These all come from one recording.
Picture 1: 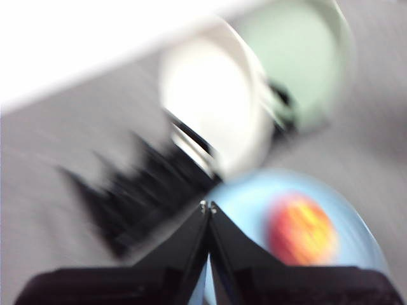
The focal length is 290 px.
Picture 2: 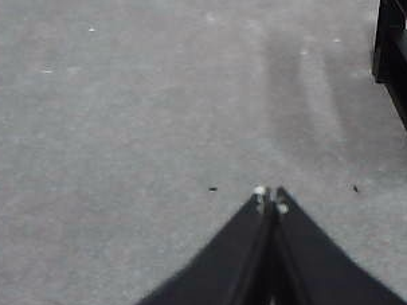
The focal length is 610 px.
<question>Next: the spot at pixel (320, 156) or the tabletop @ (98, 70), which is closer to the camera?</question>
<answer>the spot at pixel (320, 156)</answer>
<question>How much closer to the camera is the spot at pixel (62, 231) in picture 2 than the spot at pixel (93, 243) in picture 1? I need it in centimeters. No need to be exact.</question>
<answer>8cm</answer>
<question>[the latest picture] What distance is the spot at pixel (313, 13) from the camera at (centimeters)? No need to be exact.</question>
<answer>46cm</answer>
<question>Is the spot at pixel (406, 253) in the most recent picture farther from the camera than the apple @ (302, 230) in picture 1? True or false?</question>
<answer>false</answer>
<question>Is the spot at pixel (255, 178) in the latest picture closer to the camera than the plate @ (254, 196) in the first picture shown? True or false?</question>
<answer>true</answer>
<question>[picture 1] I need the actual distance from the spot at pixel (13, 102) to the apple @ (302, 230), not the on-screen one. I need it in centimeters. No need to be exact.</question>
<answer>68cm</answer>
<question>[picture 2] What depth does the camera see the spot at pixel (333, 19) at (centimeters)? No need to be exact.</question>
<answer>45cm</answer>
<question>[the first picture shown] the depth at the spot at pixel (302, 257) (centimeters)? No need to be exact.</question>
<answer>31cm</answer>
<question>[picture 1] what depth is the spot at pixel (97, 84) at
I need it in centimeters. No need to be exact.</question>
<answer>67cm</answer>
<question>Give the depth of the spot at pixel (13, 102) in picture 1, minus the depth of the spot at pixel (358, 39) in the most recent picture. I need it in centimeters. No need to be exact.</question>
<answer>24cm</answer>
